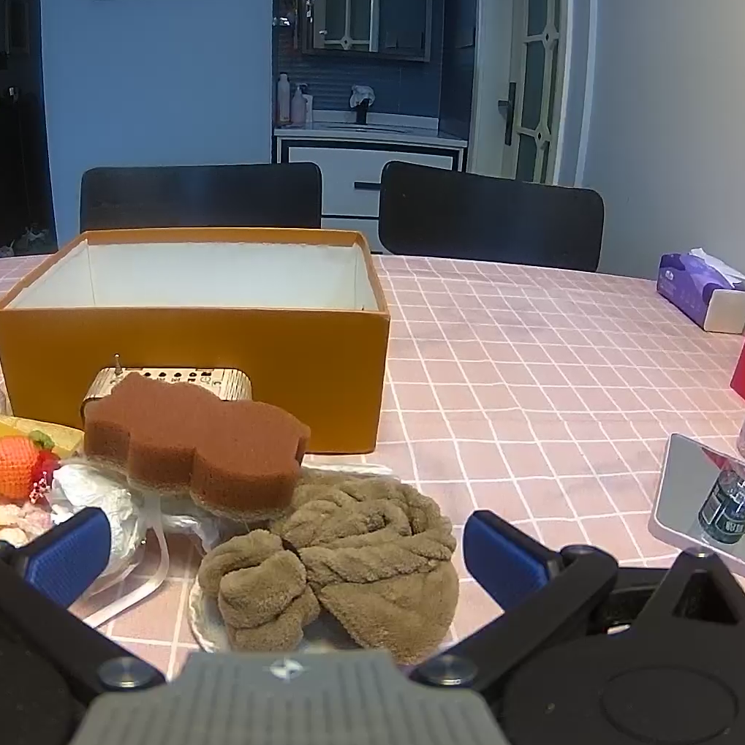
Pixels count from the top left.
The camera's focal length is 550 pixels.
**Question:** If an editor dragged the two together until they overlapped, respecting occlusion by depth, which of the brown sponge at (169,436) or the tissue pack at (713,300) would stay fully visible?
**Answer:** The brown sponge

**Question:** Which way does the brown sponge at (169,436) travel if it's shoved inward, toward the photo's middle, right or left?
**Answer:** Right

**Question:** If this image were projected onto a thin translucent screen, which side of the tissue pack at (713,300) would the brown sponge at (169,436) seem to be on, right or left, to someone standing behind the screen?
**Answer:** Right

